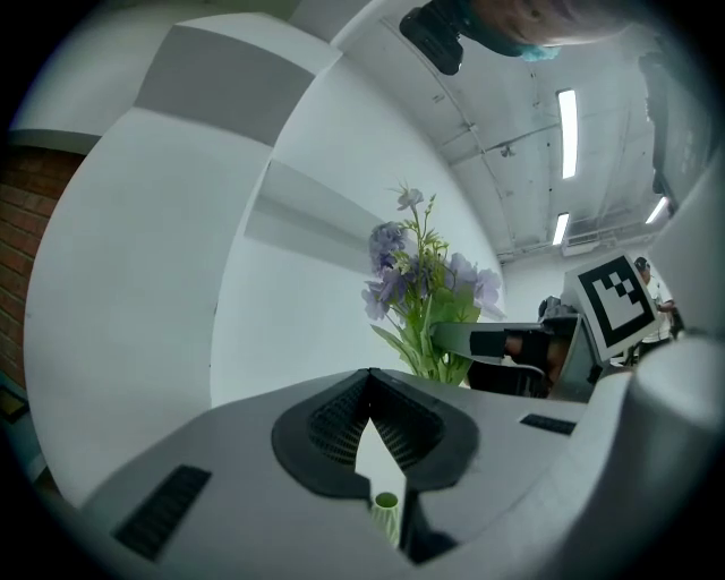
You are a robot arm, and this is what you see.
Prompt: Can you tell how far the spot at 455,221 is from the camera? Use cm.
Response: ~126.6 centimeters

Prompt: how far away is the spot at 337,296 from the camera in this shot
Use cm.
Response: ~57.1 centimeters

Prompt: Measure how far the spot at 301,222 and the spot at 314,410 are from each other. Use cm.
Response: ~56.4 centimeters

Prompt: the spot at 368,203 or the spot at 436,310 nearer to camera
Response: The spot at 436,310

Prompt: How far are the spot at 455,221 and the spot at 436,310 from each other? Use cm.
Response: ~141.9 centimeters

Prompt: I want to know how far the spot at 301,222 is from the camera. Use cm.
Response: ~52.4 centimeters

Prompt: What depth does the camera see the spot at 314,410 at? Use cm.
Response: ~6.0 centimeters

